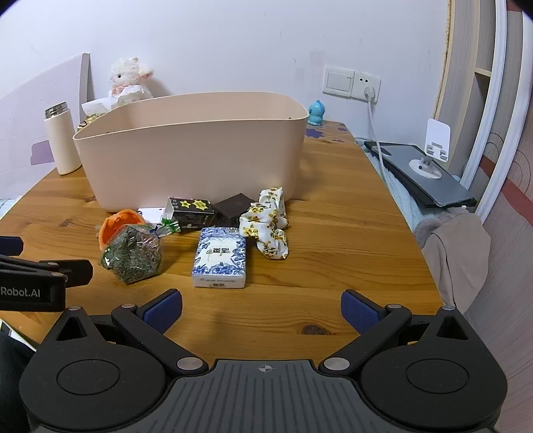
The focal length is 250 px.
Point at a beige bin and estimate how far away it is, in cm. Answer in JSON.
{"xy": [200, 147], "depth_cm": 23.7}
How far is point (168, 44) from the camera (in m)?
0.545
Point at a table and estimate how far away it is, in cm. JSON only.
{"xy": [350, 233], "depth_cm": 28.7}
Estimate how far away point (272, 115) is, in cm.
40.3
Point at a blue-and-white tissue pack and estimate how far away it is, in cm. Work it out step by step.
Pixel: (221, 258)
Opposite edges: (194, 256), (245, 258)
Apparent size = √((245 - 194)² + (258 - 256)²) = 51 px
True size ≈ 4.7 cm
Depth = focal length × true size / apparent size = 250 × 4.7 / 51 = 23.0 cm
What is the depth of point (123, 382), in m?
0.044
